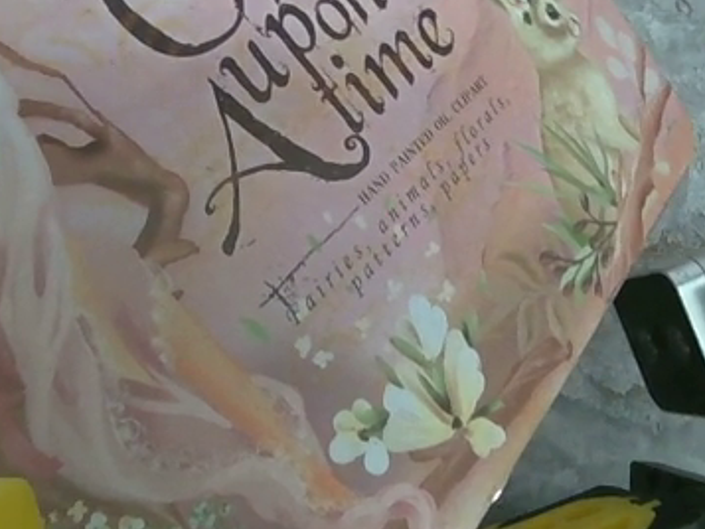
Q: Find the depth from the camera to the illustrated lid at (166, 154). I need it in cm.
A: About 12.1cm from the camera.
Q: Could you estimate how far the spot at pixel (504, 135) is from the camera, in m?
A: Roughly 0.163m from the viewpoint.
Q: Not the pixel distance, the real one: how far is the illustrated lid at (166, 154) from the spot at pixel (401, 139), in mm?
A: About 47mm, straight-line.
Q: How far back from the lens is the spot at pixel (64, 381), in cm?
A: That's 10.9cm.
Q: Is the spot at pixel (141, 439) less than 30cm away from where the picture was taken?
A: Yes.
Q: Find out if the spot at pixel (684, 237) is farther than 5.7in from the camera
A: Yes.
